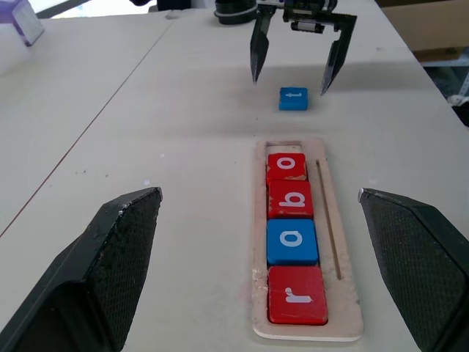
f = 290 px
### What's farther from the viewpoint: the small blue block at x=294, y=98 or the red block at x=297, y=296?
small blue block

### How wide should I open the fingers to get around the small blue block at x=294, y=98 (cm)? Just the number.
2.8

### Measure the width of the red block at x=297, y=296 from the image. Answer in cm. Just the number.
3.1

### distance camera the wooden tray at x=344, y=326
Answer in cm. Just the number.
15.2

